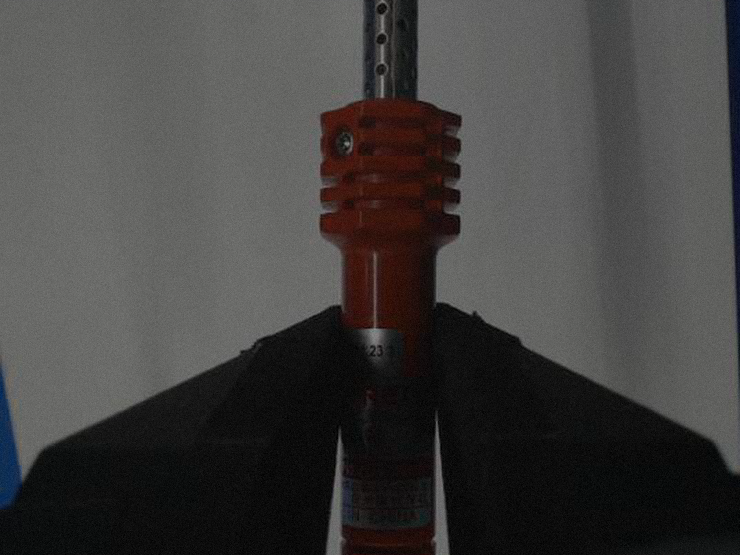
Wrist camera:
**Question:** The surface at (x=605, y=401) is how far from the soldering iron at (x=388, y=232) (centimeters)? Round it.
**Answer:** Approximately 6 centimetres

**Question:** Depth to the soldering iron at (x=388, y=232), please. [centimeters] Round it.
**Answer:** Approximately 15 centimetres

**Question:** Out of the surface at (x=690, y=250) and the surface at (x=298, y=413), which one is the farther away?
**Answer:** The surface at (x=690, y=250)

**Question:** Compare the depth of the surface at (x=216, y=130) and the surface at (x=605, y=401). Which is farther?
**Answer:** The surface at (x=216, y=130)

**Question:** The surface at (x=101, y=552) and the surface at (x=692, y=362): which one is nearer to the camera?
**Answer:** The surface at (x=101, y=552)

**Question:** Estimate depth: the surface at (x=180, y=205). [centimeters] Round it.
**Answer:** Approximately 26 centimetres

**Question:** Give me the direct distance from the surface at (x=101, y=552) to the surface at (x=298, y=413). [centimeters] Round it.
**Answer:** Approximately 4 centimetres

